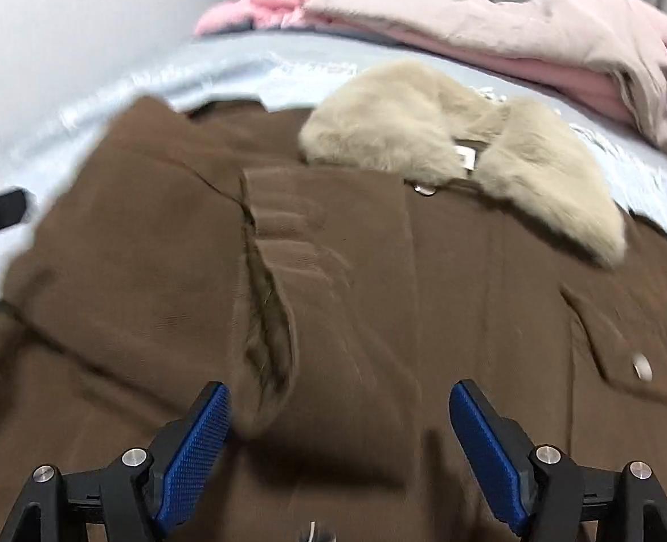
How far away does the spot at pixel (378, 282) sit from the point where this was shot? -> About 6 inches.
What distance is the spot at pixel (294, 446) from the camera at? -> Looks like 5 inches.
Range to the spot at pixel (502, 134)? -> The camera is 10 inches from the spot at pixel (502, 134).
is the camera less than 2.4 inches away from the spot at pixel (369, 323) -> No.
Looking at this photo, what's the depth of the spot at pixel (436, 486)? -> Around 4 inches.
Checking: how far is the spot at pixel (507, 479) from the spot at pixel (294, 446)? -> I'd say 3 inches.
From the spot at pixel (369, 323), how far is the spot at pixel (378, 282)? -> Around 1 inch, point to point.
